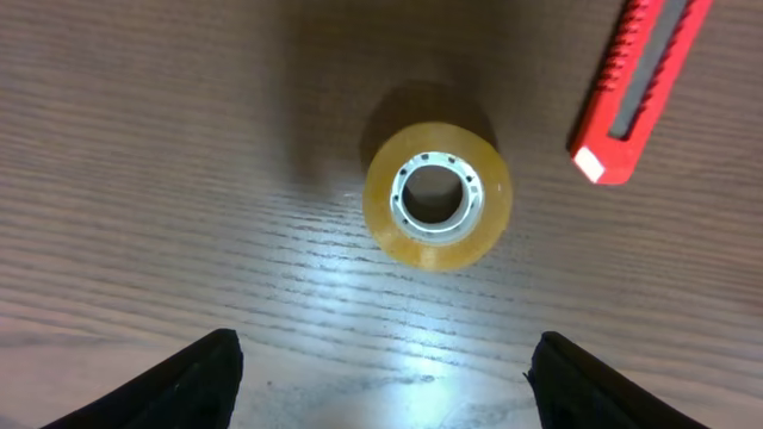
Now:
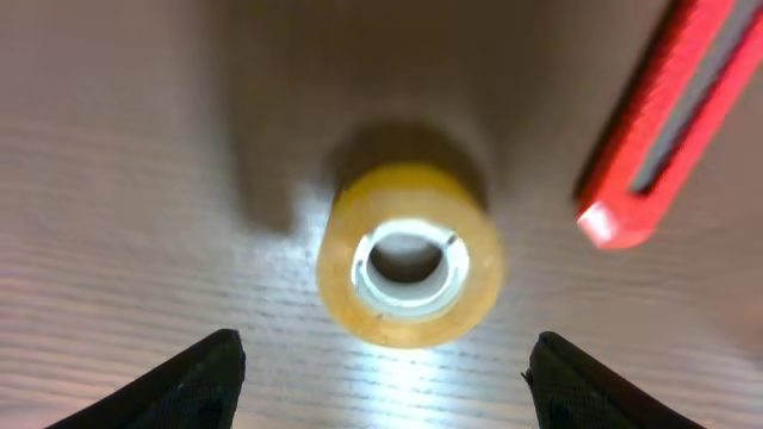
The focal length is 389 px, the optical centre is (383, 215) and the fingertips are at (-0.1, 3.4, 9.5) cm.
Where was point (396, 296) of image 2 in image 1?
[425, 227]
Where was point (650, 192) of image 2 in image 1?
[627, 138]
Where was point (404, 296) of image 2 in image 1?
[432, 227]
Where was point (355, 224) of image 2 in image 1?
[393, 159]
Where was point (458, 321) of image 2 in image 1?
[476, 244]
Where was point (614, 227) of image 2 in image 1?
[602, 165]
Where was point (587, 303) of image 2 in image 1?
[587, 241]
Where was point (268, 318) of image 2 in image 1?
[318, 252]
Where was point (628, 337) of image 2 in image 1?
[628, 277]
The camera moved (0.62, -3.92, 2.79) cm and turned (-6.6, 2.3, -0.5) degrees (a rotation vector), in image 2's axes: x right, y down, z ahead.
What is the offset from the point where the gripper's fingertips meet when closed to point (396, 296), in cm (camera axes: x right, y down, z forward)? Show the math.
Same point in image 1: (425, 227)
Lens distortion: small
Without the rotation = (425, 227) rotated by (6.6, -2.3, 0.5) degrees = (409, 182)
Shift in y = 182 - 296 = -114 px
Pixels from centre = 182 - 215 = -33 px
Depth = (focal length * move down - pixels from centre * move ahead) / shift = (389 * (-3.92) - (-33) * 2.79) / (-114) = (-1524.88 - (-92.07)) / (-114) = -1432.81 / (-114) = 12.6 cm
Right of the camera = (x - centre x) * depth / focal length = (396 - 383) * 12.6 / 389 = 0.4 cm
Down from the camera = (y - centre y) * depth / focal length = (296 - 215) * 12.6 / 389 = 2.6 cm
From the fingertips = (right, down, depth) - fingertips = (0.4, 2.6, 12.6) - (-0.1, 3.4, 9.5) = (0.5, -0.8, 3.1) cm
Between the fingers? no
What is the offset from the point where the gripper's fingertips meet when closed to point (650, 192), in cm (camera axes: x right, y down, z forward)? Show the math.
Same point in image 1: (627, 138)
Lens distortion: small
Without the rotation = (627, 138) rotated by (6.6, -2.3, 0.5) degrees = (613, 95)
Shift in y = 95 - 192 = -97 px
Pixels from centre = 95 - 215 = -120 px
Depth = (focal length * move down - pixels from centre * move ahead) / shift = (389 * (-3.92) - (-120) * 2.79) / (-97) = (-1524.88 - (-334.8)) / (-97) = -1190.08 / (-97) = 12.3 cm
Right of the camera = (x - centre x) * depth / focal length = (650 - 383) * 12.3 / 389 = 8.4 cm
Down from the camera = (y - centre y) * depth / focal length = (192 - 215) * 12.3 / 389 = -0.7 cm
From the fingertips = (right, down, depth) - fingertips = (8.4, -0.7, 12.3) - (-0.1, 3.4, 9.5) = (8.5, -4.1, 2.8) cm
Between the fingers? no
